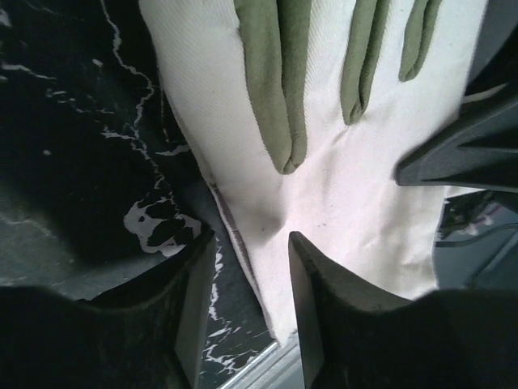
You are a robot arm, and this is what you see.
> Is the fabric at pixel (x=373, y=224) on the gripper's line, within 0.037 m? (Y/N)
N
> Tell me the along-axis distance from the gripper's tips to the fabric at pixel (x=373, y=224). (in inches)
1.5 in
